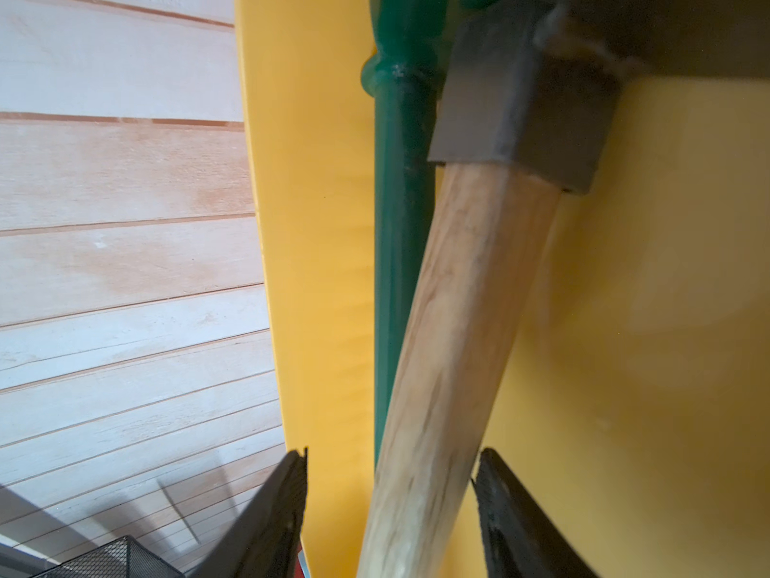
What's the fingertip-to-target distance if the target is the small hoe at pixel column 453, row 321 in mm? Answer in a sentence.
The distance from the fingertips to the small hoe at pixel column 453, row 321 is 49 mm.
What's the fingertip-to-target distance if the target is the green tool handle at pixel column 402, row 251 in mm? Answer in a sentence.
The distance from the fingertips to the green tool handle at pixel column 402, row 251 is 63 mm.
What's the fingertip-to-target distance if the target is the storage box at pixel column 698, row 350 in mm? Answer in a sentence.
The distance from the fingertips to the storage box at pixel column 698, row 350 is 80 mm.
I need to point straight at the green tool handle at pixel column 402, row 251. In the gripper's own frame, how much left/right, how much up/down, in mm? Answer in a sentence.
The in-plane displacement from the gripper axis to the green tool handle at pixel column 402, row 251 amounts to 2 mm right and 48 mm up.
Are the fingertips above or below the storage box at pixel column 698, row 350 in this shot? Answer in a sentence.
In the shot, the fingertips are below the storage box at pixel column 698, row 350.
